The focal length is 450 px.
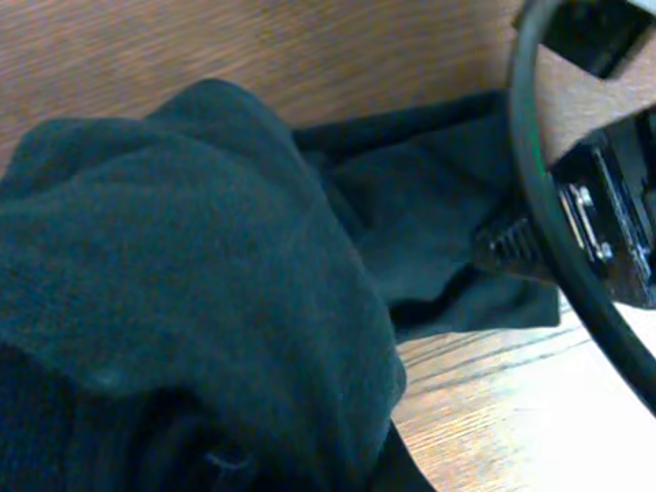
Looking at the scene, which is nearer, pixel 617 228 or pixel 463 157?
pixel 617 228

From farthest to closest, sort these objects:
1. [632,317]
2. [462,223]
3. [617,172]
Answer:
[632,317]
[462,223]
[617,172]

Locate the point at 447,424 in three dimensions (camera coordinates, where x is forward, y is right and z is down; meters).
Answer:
(0.243, 0.066, 0.099)

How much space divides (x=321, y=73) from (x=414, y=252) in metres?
0.102

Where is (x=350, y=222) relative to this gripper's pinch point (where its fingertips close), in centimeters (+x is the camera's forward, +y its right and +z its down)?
(11.2, 0.8, -4.5)

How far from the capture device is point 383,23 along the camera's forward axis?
0.734ft

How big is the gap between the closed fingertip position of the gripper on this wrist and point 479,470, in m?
0.195

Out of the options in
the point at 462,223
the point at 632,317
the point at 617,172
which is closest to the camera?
the point at 617,172

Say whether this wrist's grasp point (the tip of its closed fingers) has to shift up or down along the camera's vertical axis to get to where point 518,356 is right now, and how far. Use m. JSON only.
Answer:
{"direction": "down", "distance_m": 0.027}

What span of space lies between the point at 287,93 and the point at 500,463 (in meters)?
0.234

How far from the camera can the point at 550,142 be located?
0.756ft

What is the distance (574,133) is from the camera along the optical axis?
0.755 feet

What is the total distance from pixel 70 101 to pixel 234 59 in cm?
8.5

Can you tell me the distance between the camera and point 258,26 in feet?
0.732

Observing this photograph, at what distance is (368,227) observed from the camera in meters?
0.208

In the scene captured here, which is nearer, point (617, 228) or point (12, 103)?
point (617, 228)

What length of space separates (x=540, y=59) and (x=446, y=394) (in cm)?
18.5

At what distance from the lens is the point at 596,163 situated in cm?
12.8

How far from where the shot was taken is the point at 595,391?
0.796 ft

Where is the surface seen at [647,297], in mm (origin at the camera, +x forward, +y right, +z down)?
(128, 95, 15)

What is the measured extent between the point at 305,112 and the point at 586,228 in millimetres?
144

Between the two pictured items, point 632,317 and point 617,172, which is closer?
point 617,172

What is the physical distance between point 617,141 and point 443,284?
0.108 m

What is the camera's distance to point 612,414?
0.244 metres

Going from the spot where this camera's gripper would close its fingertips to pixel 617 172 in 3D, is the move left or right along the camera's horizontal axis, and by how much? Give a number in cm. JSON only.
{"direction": "right", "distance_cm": 8.0}

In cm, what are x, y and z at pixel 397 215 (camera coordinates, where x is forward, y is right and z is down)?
(20.8, 3.3, -1.4)

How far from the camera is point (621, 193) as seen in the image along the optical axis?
0.123 meters
